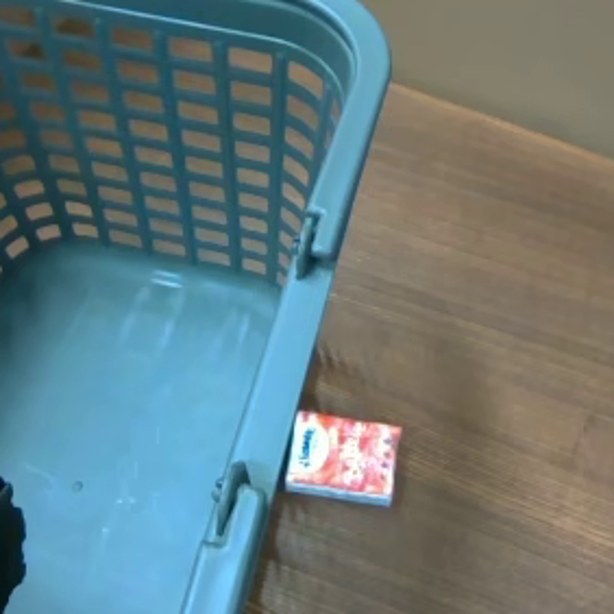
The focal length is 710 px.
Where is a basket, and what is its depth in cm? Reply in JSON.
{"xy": [22, 123], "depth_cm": 45.7}
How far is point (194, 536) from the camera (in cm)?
45.4
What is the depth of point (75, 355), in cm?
51.2
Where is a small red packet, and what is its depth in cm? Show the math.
Location: (342, 456)
Opposite edges: (337, 496), (350, 419)
Apparent size = √((350 − 337)² + (496 − 419)²) = 78 px
True size ≈ 5.2 cm
Distance = focal length × true size / apparent size = 710 × 5.2 / 78 = 47.3 cm
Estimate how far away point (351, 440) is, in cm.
48.5
